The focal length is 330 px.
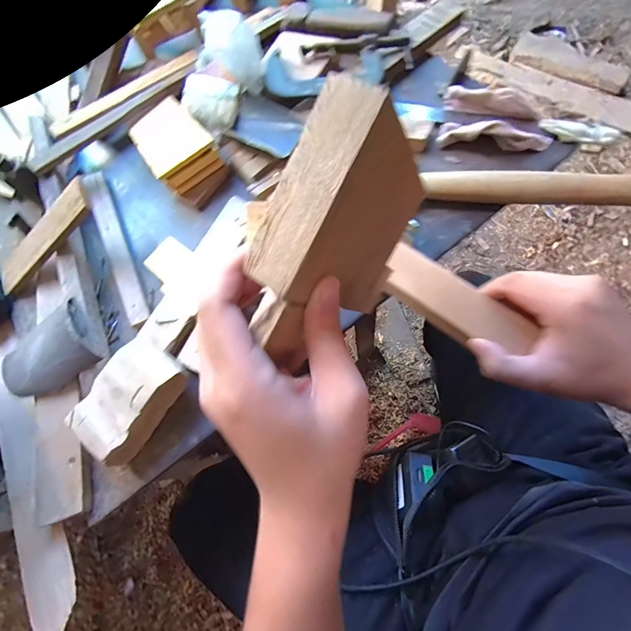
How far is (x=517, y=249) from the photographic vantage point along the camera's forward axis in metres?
1.152

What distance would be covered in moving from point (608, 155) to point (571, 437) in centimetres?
139.7

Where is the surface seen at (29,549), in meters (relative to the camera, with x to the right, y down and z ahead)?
(-0.253, 0.208, 0.297)

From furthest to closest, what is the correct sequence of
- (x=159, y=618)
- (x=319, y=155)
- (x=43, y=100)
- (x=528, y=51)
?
(x=528, y=51)
(x=159, y=618)
(x=43, y=100)
(x=319, y=155)

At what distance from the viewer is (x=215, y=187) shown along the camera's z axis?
1.358ft

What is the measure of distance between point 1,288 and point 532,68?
206.1cm

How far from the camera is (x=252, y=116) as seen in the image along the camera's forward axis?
42.2cm

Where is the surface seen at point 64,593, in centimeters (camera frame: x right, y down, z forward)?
(-21.5, 23.9, 28.5)

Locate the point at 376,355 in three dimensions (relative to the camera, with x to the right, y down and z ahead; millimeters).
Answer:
(191, 123, 1003)

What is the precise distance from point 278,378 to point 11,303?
42.5 centimetres

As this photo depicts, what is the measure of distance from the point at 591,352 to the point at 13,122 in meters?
0.779

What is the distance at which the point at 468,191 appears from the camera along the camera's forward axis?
35.4 cm

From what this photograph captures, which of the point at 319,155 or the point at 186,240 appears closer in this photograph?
the point at 319,155

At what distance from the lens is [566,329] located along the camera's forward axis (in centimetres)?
22.7

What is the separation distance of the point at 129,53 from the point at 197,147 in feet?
0.865

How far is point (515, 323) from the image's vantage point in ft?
0.874

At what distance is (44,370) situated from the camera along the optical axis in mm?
321

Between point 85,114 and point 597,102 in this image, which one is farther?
point 597,102

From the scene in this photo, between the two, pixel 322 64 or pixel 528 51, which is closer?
pixel 322 64

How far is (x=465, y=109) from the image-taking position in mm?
398

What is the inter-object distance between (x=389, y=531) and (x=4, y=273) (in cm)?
57.9

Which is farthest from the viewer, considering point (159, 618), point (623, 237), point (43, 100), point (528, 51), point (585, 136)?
point (528, 51)

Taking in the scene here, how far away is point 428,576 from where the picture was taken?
1.184 feet
